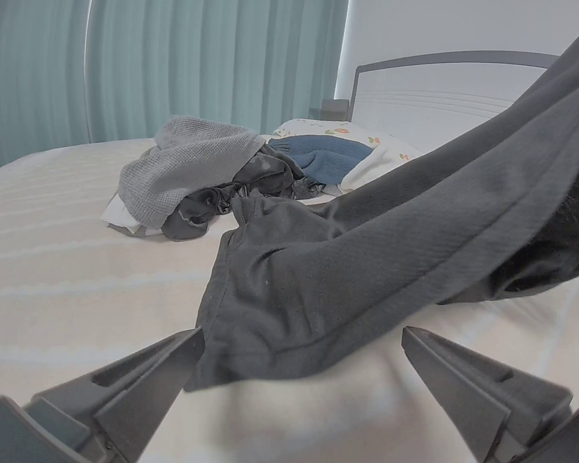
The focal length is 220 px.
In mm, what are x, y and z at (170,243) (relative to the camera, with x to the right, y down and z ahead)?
(-140, 14, 235)

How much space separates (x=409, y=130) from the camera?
72.5 centimetres

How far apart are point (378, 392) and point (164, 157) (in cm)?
29.7

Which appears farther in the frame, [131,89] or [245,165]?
[131,89]

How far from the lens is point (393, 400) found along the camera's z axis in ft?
0.352

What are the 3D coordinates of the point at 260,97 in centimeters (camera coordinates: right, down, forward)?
(-19.7, -87.7, 127.4)

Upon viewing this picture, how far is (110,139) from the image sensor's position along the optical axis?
1.135 m

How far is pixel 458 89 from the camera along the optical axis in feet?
1.589

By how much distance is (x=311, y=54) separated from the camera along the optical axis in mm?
1200

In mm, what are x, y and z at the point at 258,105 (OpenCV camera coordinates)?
(-214, -836, 1297)

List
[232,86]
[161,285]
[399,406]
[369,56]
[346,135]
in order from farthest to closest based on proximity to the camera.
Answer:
[232,86] > [369,56] > [346,135] > [161,285] > [399,406]

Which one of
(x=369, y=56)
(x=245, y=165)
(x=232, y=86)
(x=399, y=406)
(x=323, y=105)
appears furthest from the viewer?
(x=323, y=105)

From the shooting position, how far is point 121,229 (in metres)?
0.238

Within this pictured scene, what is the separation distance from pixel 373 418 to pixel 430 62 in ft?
3.225

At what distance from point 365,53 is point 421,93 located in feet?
1.893

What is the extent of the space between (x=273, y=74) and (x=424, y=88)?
99.8 cm

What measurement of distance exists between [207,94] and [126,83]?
1.775 feet

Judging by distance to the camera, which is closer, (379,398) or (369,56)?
(379,398)

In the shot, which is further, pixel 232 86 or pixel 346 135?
pixel 232 86

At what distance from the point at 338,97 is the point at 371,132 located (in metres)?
0.887

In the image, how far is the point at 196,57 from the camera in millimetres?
1036

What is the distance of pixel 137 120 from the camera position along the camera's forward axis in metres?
1.135

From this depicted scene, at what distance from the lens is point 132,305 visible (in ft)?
0.508
